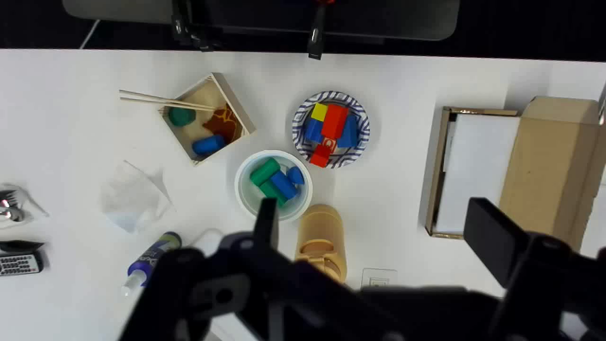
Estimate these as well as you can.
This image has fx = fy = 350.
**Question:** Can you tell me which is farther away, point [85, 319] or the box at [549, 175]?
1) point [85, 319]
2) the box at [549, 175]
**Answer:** 1) point [85, 319]

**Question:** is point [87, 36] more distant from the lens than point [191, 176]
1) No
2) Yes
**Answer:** 2) Yes

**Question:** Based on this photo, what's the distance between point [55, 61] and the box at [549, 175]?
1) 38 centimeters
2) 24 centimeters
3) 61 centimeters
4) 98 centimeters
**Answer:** 4) 98 centimeters

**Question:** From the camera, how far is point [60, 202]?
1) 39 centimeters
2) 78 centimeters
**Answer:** 2) 78 centimeters

